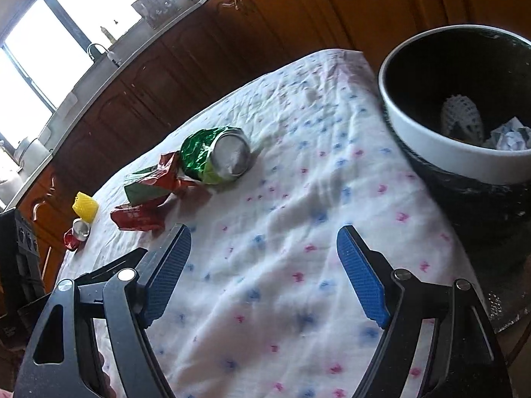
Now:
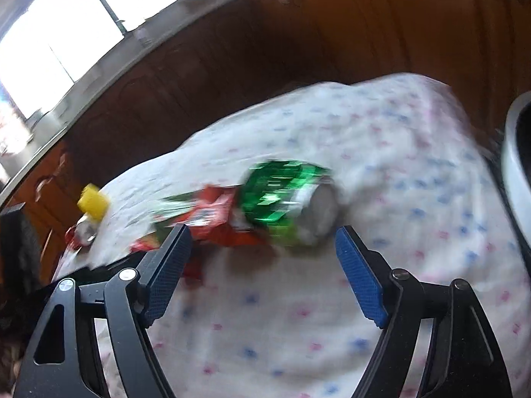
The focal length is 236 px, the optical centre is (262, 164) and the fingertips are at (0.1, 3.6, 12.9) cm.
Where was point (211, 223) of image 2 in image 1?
[157, 175]
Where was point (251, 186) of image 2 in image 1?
[189, 150]
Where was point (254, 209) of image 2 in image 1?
[192, 165]
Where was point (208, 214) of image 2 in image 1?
[159, 172]
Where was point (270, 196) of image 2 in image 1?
[201, 153]
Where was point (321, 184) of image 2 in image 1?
[227, 134]
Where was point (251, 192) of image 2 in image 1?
[189, 153]
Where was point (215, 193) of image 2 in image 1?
[165, 160]
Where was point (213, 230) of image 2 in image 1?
[159, 180]
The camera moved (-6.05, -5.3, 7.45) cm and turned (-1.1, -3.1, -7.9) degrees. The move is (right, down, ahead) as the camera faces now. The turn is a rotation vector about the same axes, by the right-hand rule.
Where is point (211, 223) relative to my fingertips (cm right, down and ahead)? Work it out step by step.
In image 1: (157, 175)
Lens distortion: small
Corrected for the turn = (157, 175) rotated by (1.1, 3.1, 7.9) degrees = (172, 157)
Parallax in y = 157 − 223 = -66 px
Pixels from centre = 157 − 164 = -7 px
Depth = (focal length × move down − pixels from centre × move ahead) ÷ parallax = (236 × (-5.3) − (-7) × 7.45) ÷ (-66) = (-1250.8 − (-52.15)) ÷ (-66) = -1198.65 ÷ (-66) = 18.2 cm
Right of the camera ≈ -4.0 cm
Down from the camera ≈ 4.7 cm
From the fingertips = (right, down, depth) − fingertips = (-4.0, 4.7, 18.2) − (0.1, 3.6, 12.9) = (-4.1, 1.1, 5.3) cm
Would closing now pinch that exact spot? no
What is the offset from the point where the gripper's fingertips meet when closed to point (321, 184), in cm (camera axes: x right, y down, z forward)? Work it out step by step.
In image 1: (227, 134)
Lens distortion: small
Corrected for the turn = (227, 134) rotated by (1.1, 3.1, 7.9) degrees = (245, 126)
Parallax in x = 245 − 321 = -76 px
Pixels from centre = 245 − 262 = -17 px
Depth = (focal length × move right − pixels from centre × move ahead) ÷ parallax = (236 × (-6.05) − (-17) × 7.45) ÷ (-76) = (-1427.8 − (-126.65)) ÷ (-76) = -1301.15 ÷ (-76) = 17.1 cm
Right of the camera = (x − centre x) × depth ÷ focal length = (321 − 262) × 17.1 ÷ 236 = 4.3 cm
Down from the camera = (y − centre y) × depth ÷ focal length = (184 − 164) × 17.1 ÷ 236 = 1.4 cm
From the fingertips = (right, down, depth) − fingertips = (4.3, 1.4, 17.1) − (0.1, 3.6, 12.9) = (4.2, -2.2, 4.2) cm
Would closing now pinch that exact spot? no
